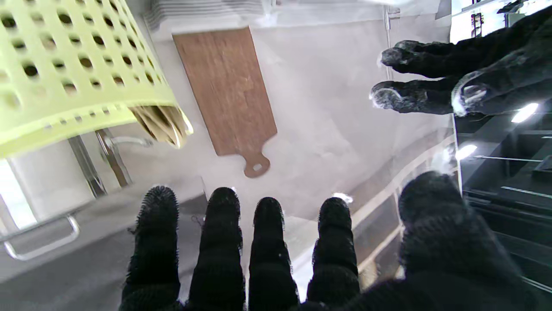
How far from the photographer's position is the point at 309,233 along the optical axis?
603 millimetres

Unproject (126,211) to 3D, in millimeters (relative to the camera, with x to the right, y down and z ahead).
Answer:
(-235, 86, 386)

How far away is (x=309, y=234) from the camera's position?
1.975 ft

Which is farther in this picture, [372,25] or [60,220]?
[372,25]

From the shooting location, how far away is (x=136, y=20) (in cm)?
40.4

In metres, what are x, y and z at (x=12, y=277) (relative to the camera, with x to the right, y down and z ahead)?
(-0.365, 0.168, 0.324)

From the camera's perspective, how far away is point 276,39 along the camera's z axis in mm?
547

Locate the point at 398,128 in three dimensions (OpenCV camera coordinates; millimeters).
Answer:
(461, -109, 835)

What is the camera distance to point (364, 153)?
2.413 feet

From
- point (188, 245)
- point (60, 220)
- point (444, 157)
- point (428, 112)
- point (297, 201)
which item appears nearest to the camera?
point (428, 112)

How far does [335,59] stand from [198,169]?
1.566 feet

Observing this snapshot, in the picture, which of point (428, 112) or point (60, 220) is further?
point (60, 220)

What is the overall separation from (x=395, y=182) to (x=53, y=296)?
0.917 m

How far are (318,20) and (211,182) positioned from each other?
1.586 ft

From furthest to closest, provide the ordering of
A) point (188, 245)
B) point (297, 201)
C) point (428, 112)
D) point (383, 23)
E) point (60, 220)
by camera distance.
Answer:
point (383, 23) → point (297, 201) → point (188, 245) → point (60, 220) → point (428, 112)

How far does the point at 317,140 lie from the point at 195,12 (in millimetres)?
395

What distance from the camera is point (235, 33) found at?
1.603ft

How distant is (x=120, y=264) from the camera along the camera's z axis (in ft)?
1.262

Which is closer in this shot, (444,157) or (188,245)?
(188,245)

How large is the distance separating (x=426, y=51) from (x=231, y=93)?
0.349 meters

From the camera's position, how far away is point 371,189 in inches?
29.68

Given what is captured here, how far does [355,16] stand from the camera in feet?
2.222

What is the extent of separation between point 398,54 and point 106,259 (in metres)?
0.502
